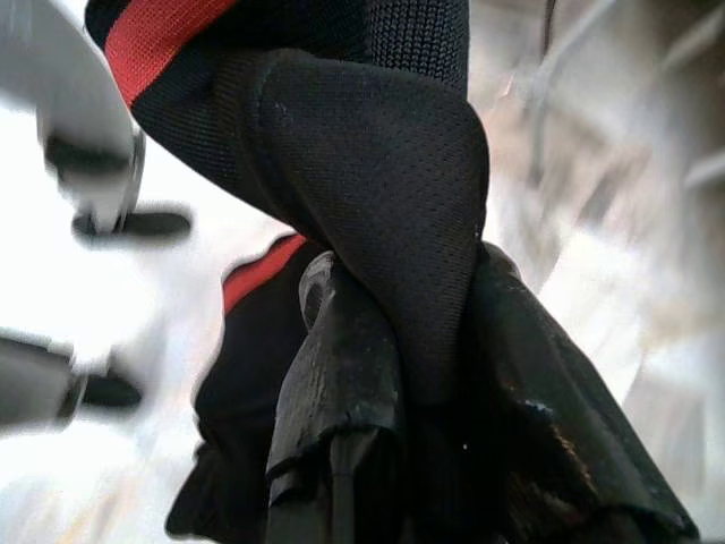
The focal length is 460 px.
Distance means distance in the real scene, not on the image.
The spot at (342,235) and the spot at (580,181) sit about 117.8cm from each other.
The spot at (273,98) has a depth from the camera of 6.9cm.
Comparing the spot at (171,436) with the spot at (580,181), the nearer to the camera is the spot at (171,436).
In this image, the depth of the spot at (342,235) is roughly 6.6cm.
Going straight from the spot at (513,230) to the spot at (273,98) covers 100.9cm.
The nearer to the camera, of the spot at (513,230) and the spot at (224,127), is the spot at (224,127).
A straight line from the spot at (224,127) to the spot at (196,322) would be 76.6cm long.
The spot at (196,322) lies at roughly 79.1cm from the camera.
